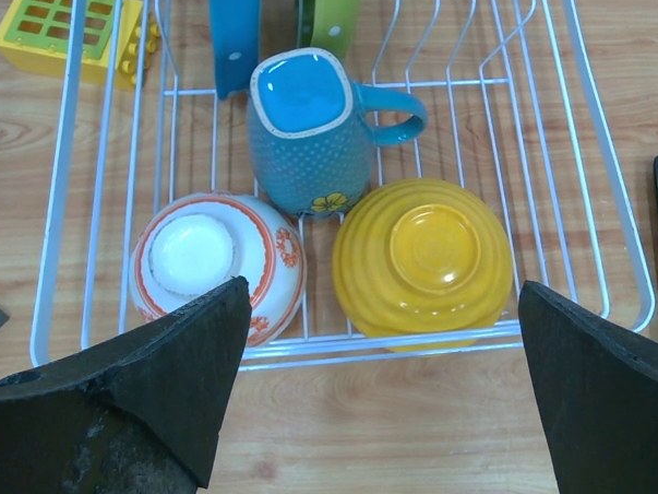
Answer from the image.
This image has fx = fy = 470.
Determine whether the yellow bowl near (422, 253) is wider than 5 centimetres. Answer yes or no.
yes

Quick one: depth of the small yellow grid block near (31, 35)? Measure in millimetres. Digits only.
353

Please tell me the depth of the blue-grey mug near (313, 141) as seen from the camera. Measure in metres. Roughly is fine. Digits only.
0.24

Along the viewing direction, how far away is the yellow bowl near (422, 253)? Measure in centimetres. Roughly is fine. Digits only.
28

